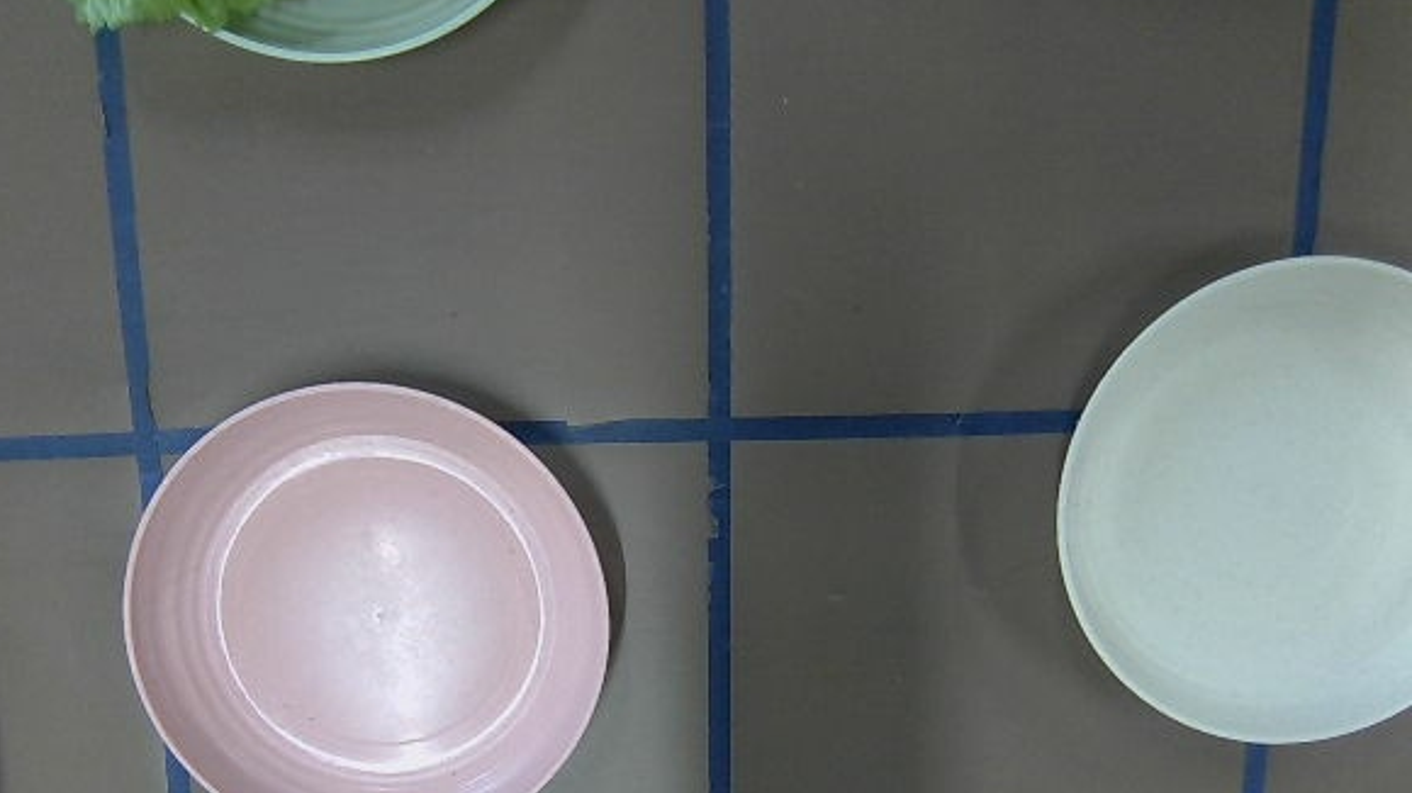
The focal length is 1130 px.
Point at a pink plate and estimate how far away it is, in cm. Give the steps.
Location: (366, 616)
Edge pixels: (125, 619), (609, 619)
Size in pixels = 609 - 125 = 484 px
Physical size ≈ 20.5 cm
Depth = focal length * physical size / size in pixels = 1130 * 20.5 / 484 = 47.9 cm
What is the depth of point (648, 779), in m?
0.510
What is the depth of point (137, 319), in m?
0.471
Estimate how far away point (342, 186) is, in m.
0.461
